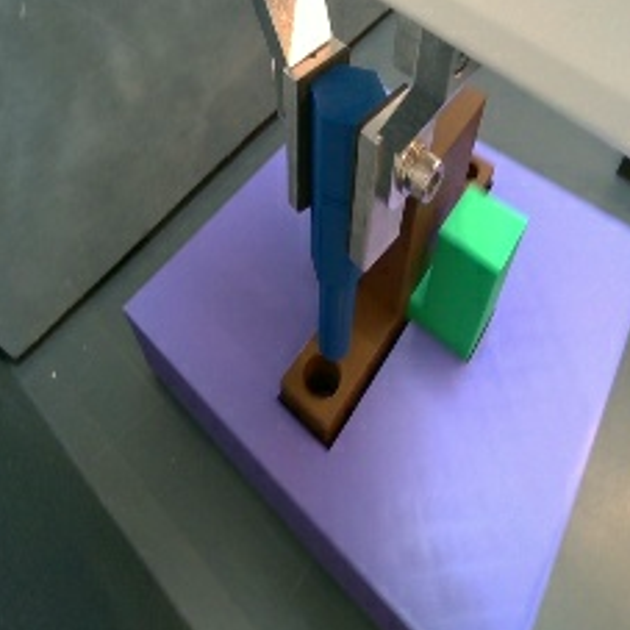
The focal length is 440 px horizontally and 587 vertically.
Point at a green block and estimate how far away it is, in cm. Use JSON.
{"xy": [456, 301], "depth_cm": 21.1}
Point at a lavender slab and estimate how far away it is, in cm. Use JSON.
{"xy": [445, 506], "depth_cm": 19.5}
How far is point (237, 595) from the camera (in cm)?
22.7
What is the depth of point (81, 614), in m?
0.167
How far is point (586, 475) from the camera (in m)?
0.253
